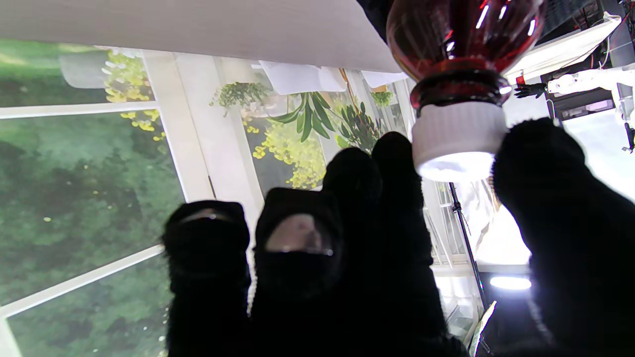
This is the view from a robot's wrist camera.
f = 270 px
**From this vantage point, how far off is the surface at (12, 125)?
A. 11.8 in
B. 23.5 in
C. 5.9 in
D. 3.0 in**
A. 11.8 in

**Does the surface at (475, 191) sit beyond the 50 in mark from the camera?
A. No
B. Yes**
B. Yes

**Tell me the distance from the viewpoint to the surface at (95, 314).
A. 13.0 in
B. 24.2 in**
A. 13.0 in

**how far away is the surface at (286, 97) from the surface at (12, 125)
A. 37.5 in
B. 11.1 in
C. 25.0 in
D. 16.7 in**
D. 16.7 in

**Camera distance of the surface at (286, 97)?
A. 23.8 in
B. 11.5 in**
A. 23.8 in

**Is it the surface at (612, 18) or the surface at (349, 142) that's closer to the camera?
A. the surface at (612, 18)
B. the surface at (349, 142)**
B. the surface at (349, 142)

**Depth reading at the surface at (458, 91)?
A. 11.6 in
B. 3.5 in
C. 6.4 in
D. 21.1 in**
B. 3.5 in

